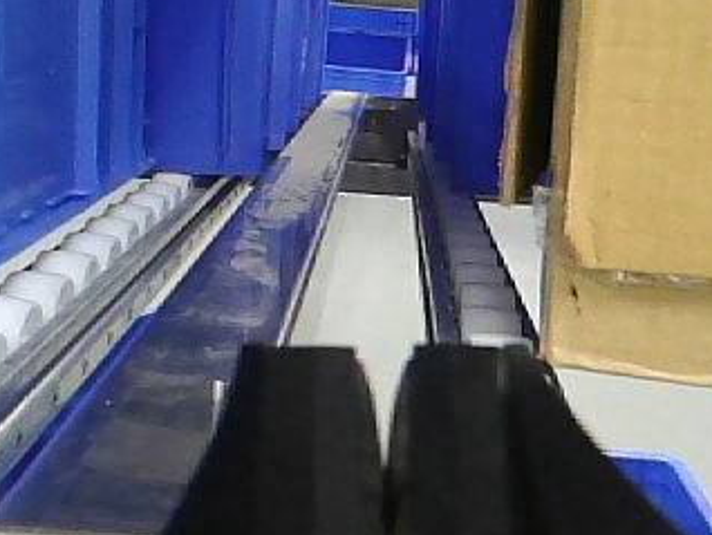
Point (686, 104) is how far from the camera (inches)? Approximately 12.3in
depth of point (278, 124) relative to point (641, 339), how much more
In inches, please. Approximately 16.0in
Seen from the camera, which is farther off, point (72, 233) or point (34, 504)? Point (72, 233)
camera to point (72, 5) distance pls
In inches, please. Approximately 18.8in
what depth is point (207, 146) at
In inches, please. Approximately 26.0in
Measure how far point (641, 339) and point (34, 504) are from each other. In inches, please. Approximately 7.2in
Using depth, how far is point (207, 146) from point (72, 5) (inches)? Approximately 7.5in
